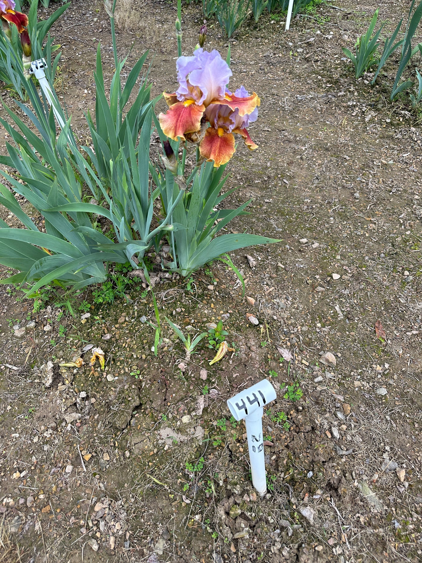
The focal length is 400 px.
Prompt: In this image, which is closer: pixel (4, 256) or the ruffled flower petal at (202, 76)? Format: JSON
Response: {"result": "ruffled flower petal at (202, 76)"}

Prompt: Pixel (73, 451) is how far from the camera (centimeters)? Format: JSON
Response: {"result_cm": 76.5}

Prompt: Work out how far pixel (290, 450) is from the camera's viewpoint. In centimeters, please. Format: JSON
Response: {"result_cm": 76.0}

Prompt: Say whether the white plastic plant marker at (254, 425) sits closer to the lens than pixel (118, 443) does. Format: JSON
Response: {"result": true}

